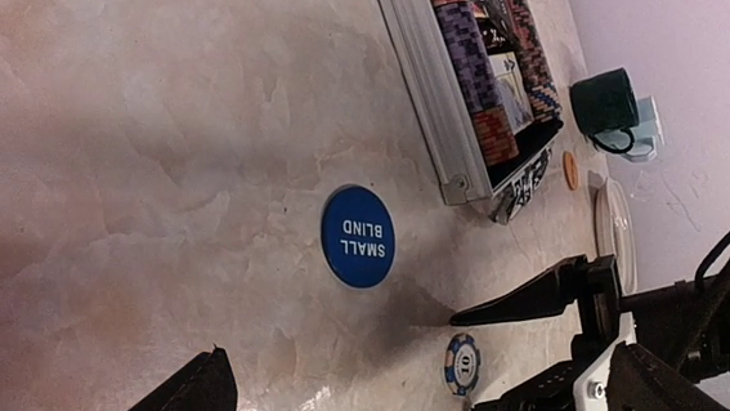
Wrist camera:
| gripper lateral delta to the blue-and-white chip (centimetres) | right by 3.0 |
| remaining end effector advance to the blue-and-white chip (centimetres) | 11.6 |
